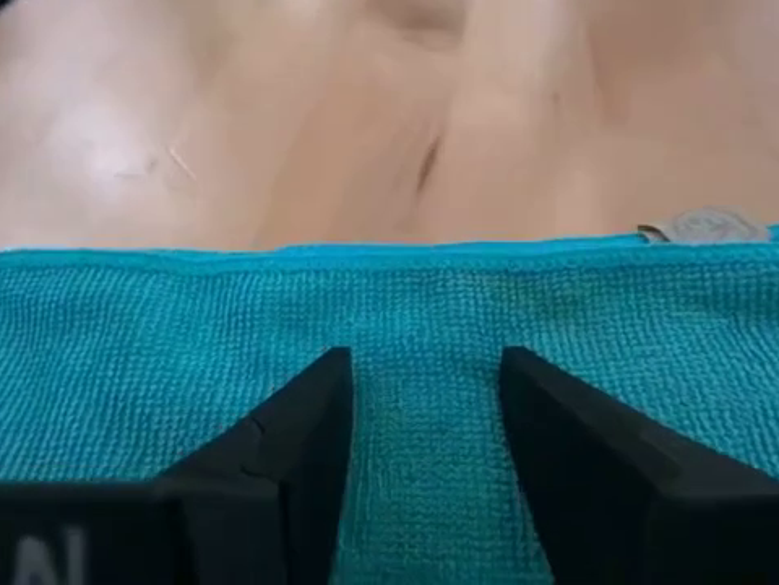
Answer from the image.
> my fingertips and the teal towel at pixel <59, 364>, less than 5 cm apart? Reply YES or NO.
NO
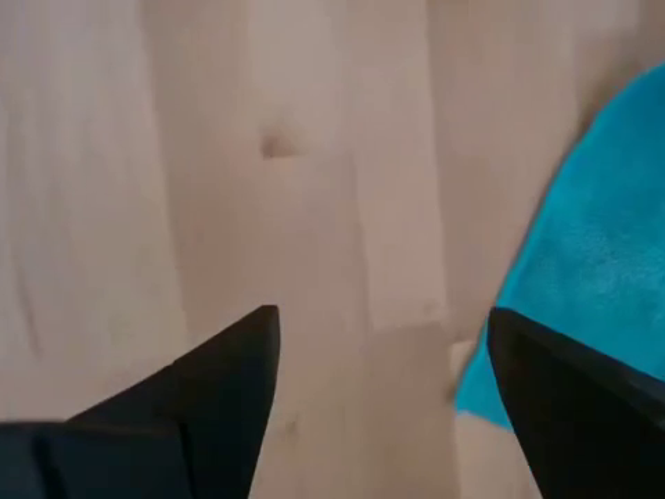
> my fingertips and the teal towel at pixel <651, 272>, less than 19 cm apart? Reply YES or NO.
NO
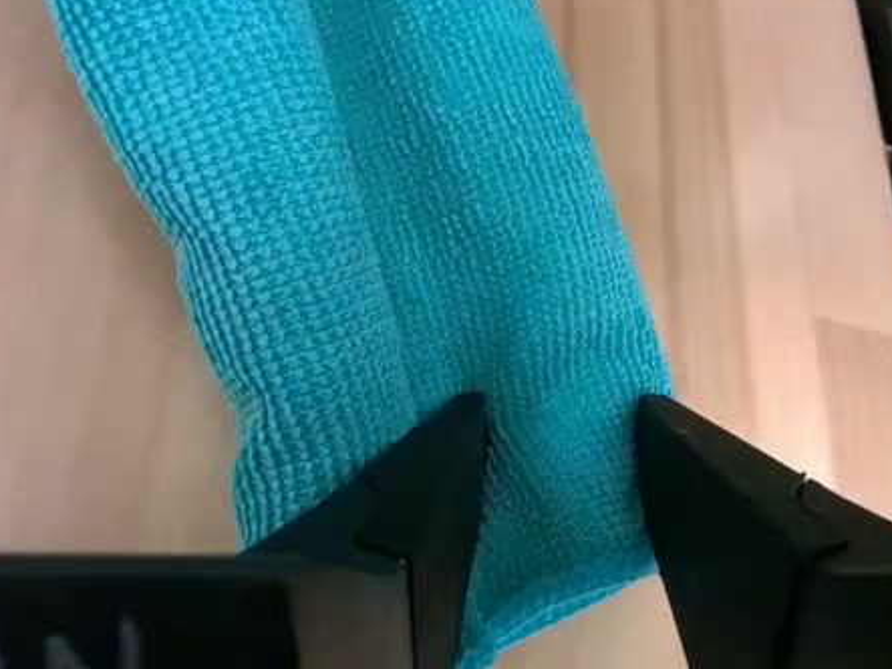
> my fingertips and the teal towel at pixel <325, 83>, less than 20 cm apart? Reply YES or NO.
YES
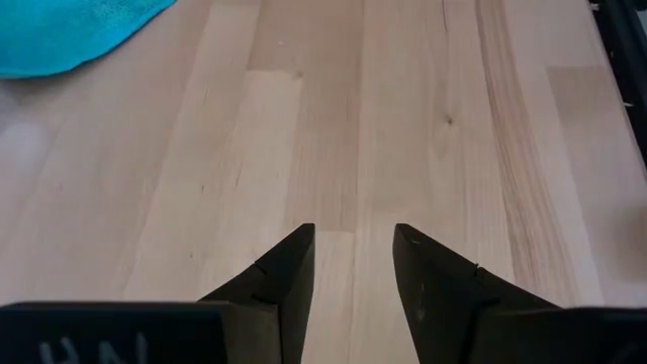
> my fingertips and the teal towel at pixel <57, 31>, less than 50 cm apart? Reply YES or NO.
YES
